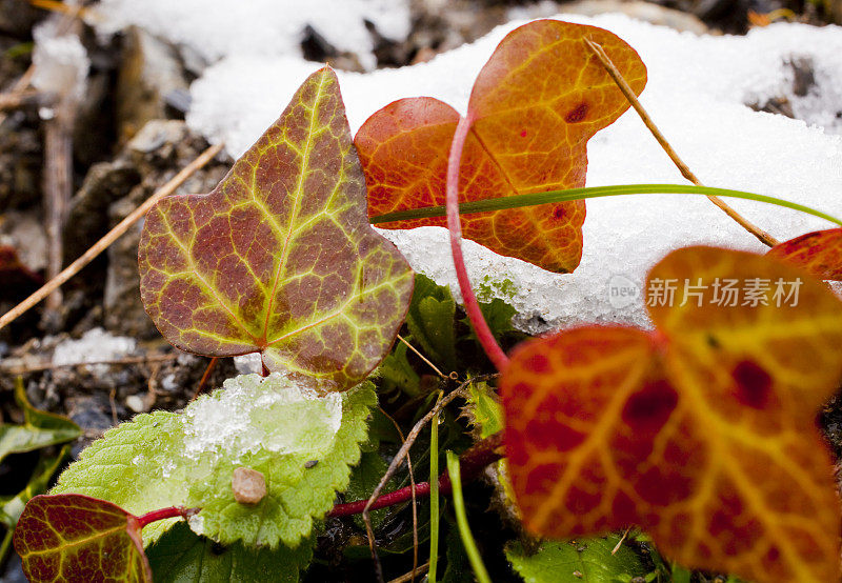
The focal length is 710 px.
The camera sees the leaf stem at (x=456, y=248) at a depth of 9.7 cm.
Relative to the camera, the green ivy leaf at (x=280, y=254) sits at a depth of 11.1 cm.
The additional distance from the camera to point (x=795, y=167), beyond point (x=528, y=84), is 3.7 cm.
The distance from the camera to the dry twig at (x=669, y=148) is 12.5 cm.
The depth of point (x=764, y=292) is 7.9 cm.
